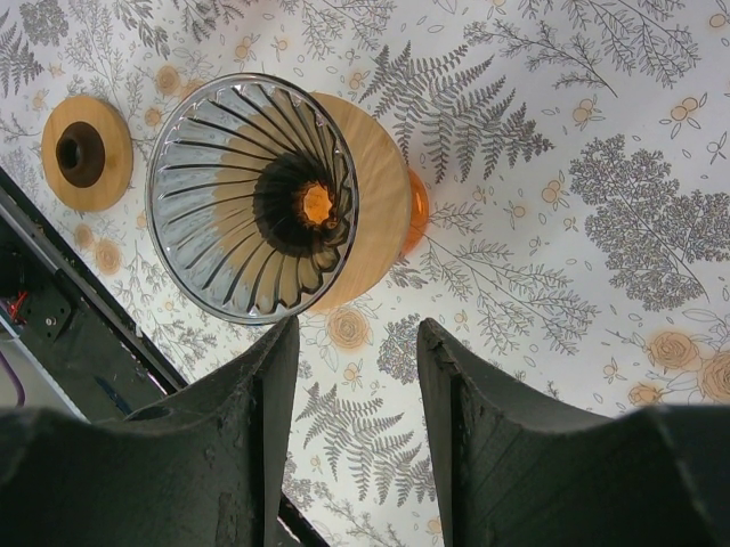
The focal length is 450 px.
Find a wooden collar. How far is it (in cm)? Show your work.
Position in the image: (371, 205)
Edge pixels: (360, 295), (362, 111)
Span in the image = √((362 − 360)² + (295 − 111)²) = 184 px
Real span ≈ 9.6 cm
Depth = focal length × real span / span in the image = 450 × 9.6 / 184 = 23.5 cm
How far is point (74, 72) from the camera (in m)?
0.47
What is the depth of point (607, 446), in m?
0.04
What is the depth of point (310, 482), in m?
0.44
